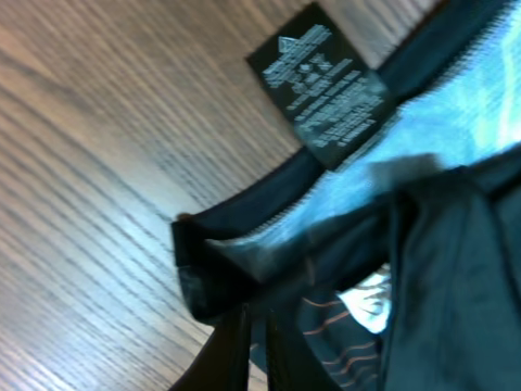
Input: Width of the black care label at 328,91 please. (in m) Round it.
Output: 0.03 metres.
